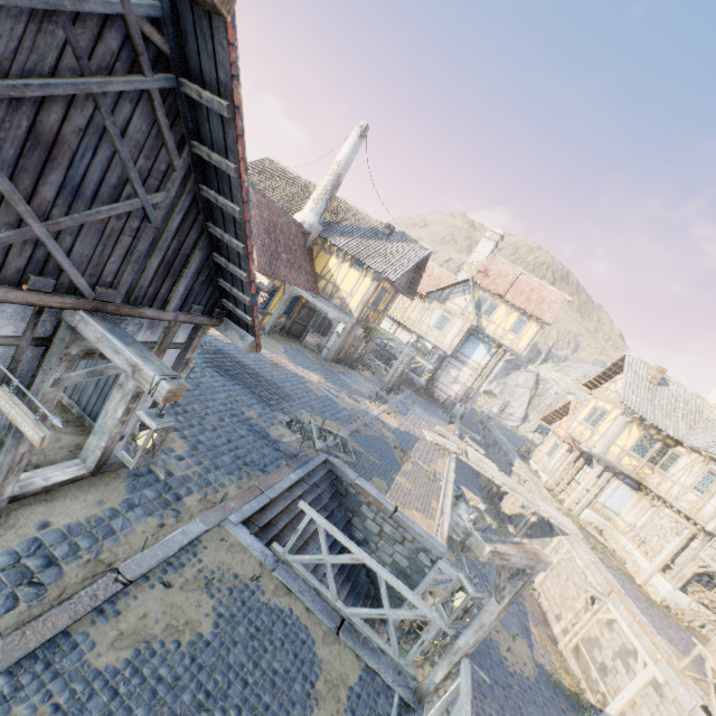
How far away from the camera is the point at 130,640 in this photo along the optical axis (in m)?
4.04

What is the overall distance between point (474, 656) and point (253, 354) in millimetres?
13198

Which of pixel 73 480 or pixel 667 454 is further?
pixel 667 454

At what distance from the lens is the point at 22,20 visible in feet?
7.31

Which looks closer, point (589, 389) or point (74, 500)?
point (74, 500)

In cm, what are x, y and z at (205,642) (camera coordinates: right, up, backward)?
(-190, -354, -445)

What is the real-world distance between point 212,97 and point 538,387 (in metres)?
67.4

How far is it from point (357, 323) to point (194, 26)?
61.5ft

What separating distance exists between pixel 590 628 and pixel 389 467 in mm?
10871

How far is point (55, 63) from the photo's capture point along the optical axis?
8.05 feet

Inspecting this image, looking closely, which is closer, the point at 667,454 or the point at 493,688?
the point at 493,688

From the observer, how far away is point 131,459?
359 centimetres

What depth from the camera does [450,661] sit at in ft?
17.1

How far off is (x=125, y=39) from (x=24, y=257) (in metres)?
1.89

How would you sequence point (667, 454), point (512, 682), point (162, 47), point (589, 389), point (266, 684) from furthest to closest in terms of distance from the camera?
point (589, 389), point (667, 454), point (512, 682), point (266, 684), point (162, 47)

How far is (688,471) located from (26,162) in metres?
25.6

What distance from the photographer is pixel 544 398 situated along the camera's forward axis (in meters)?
60.4

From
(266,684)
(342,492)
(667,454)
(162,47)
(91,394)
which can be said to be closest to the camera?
(162,47)

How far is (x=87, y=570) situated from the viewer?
4414mm

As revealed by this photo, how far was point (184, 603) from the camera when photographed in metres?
4.71

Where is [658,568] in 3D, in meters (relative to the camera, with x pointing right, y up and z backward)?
(14.16, -9.94, -16.88)

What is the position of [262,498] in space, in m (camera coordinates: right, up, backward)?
(-1.96, -2.88, -7.33)

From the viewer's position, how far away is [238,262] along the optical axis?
14.5ft
